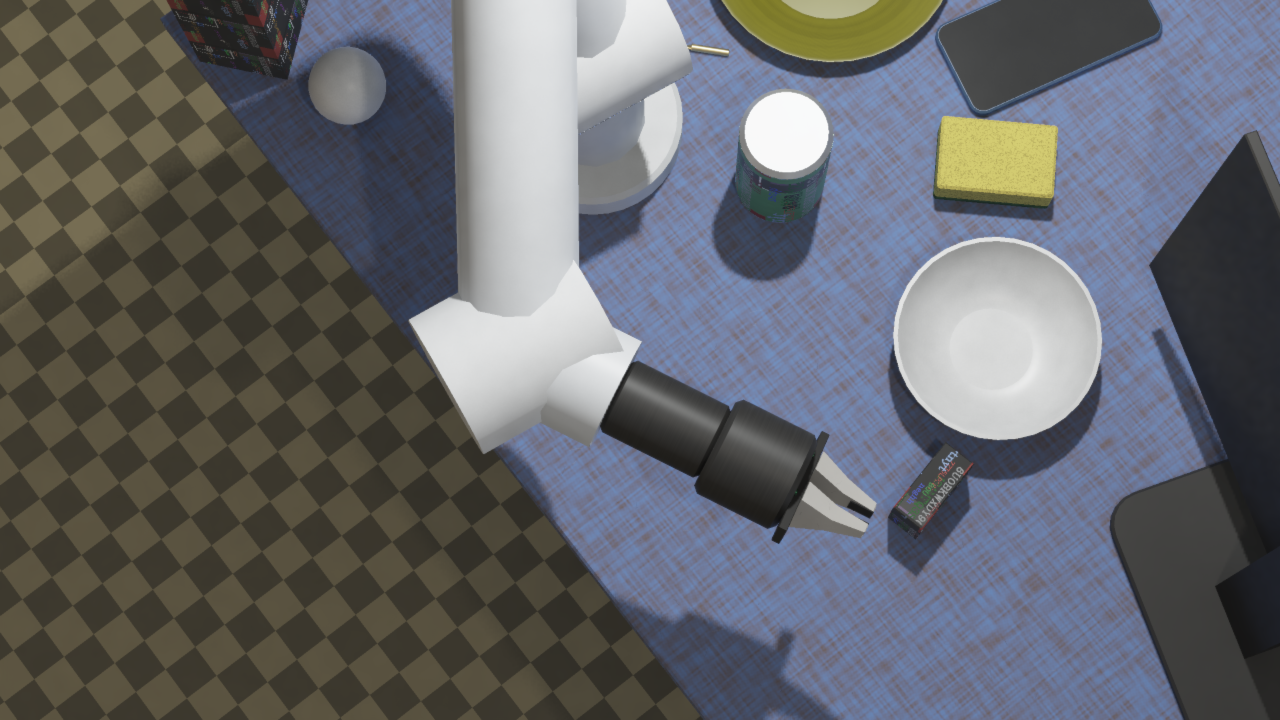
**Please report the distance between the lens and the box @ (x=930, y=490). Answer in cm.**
181

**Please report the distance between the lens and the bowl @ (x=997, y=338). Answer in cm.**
188

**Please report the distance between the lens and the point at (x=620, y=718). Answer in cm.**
275

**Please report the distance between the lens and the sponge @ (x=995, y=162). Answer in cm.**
188

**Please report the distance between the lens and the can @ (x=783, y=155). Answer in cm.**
179

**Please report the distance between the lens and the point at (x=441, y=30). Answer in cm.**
194

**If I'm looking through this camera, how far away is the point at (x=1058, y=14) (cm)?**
193

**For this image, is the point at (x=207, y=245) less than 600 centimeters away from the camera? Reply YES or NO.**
YES

